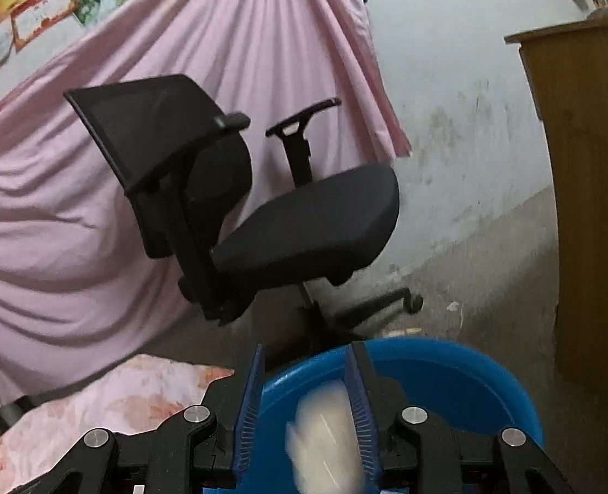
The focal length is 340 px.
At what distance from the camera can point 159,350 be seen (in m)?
1.068

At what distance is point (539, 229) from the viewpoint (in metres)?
1.173

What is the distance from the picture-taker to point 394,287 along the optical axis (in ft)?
4.049

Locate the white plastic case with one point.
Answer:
(329, 452)

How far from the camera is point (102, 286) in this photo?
3.073ft

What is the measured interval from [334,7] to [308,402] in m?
1.076

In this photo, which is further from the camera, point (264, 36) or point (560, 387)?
point (264, 36)

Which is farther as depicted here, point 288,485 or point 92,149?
point 92,149

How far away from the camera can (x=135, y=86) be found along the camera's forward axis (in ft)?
2.319

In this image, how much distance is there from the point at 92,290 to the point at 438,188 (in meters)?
1.308

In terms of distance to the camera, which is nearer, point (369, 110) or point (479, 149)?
point (369, 110)

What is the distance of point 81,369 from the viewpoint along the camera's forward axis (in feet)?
3.058

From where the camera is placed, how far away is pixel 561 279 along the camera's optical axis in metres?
0.515

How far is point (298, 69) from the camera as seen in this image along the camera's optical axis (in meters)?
0.980

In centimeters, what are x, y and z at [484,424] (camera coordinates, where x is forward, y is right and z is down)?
(21.8, 14.9, 14.3)

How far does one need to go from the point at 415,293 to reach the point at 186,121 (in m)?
0.863

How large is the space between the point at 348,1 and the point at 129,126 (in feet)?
2.443

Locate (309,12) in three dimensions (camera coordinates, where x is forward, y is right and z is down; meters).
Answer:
(0.921, 0.022, -0.781)
